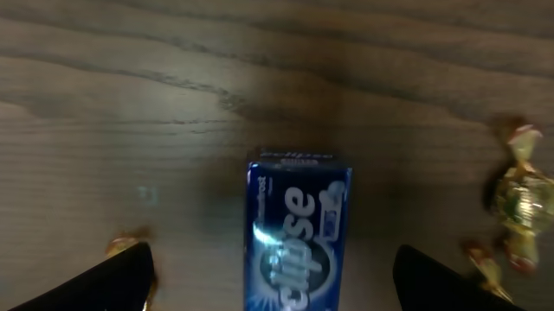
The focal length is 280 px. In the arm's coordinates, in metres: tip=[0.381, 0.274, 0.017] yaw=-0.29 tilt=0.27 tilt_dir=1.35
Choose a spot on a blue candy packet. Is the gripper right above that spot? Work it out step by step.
Blue candy packet: pixel (295, 229)
Where the gripper would land: (276, 240)
Error right in the image ≈ 0.007 m
Error up in the image ≈ 0.005 m
Image right, in the arm's axes = (cos(yaw), sin(yaw)) = (cos(-0.29), sin(-0.29)) = (0.958, -0.286)
Image up, in the arm's axes = (-sin(yaw), cos(yaw)) = (0.286, 0.958)
Move = error right × image right + error up × image up = 0.007 × (0.958, -0.286) + 0.005 × (0.286, 0.958) = (0.008, 0.003) m
Goal = tip + move = (0.381, 0.274) + (0.008, 0.003) = (0.389, 0.277) m
Distance to move = √(0.008² + 0.003²) = 0.009 m
Lined up (within 0.02 m)? 0.009 < 0.02, so yes
